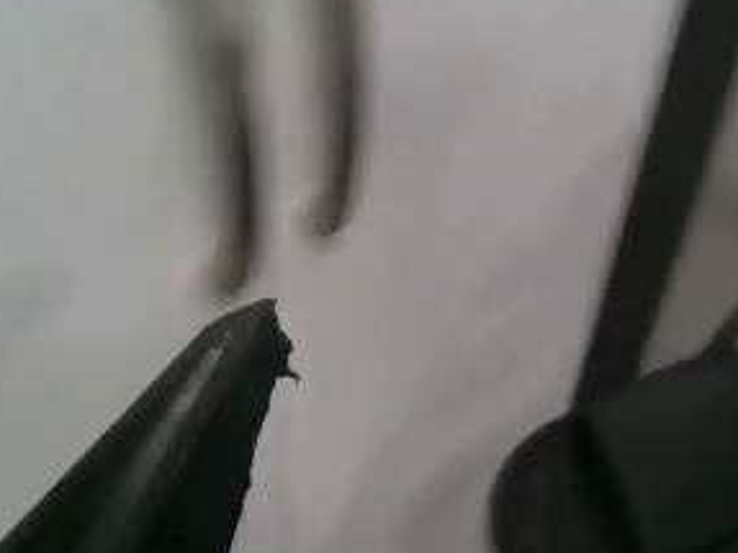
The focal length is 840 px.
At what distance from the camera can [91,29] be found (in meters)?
0.182

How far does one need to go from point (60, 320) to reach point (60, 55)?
2.17 inches

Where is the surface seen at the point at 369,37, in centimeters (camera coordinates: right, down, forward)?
(0.1, -6.7, 24.9)

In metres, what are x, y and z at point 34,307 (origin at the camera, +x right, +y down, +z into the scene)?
(-0.068, 0.007, 0.190)

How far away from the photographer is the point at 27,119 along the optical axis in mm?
177

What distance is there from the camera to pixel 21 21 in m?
0.172

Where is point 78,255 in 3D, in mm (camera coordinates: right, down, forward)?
(-61, -4, 194)

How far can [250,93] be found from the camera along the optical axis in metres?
0.220

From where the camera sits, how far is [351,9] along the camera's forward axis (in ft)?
0.784

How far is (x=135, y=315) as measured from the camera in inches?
8.42

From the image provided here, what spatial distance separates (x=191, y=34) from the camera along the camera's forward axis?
20.1 centimetres

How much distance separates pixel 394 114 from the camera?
0.917ft

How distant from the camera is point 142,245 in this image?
20.7cm
